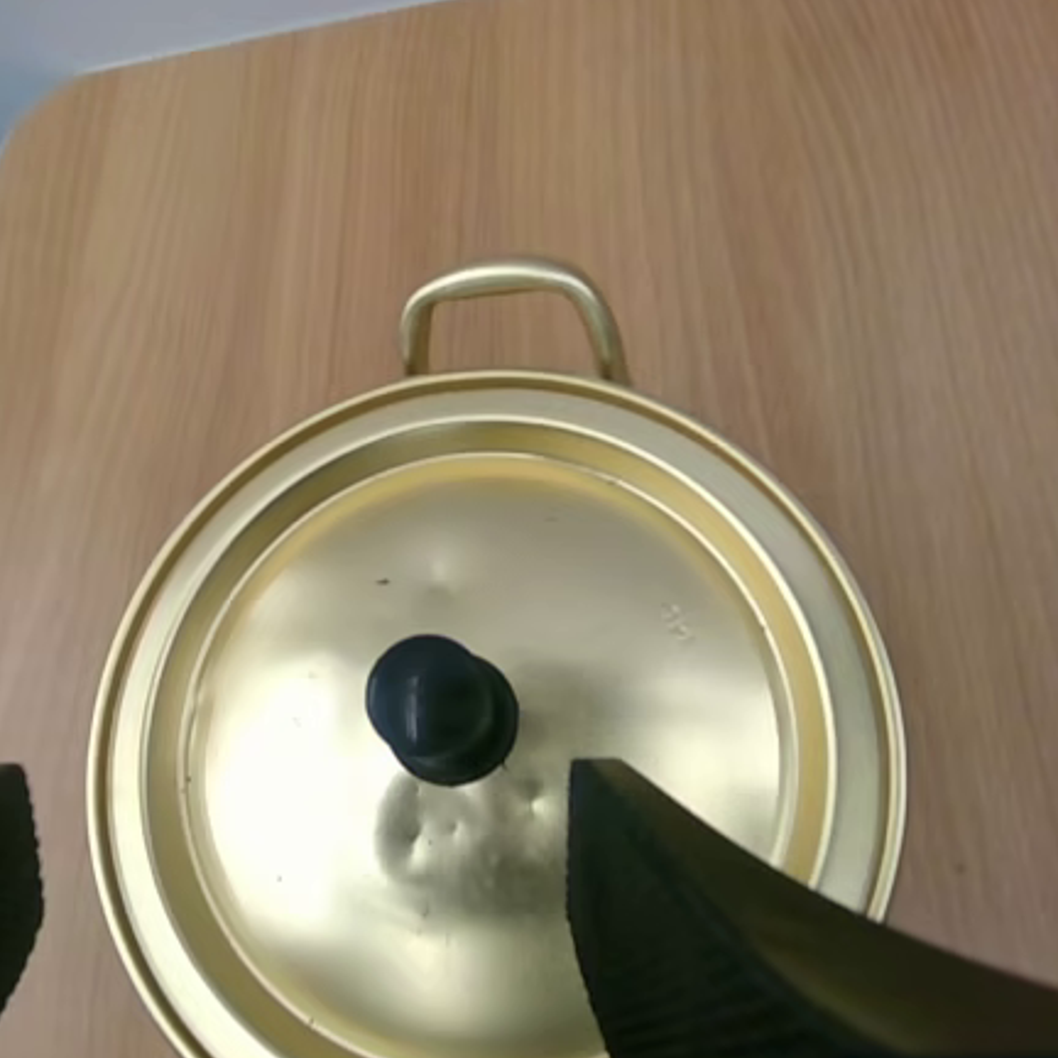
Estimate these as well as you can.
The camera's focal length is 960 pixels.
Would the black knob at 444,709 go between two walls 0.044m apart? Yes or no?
yes
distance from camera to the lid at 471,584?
8.3in
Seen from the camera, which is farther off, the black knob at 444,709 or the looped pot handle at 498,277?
the looped pot handle
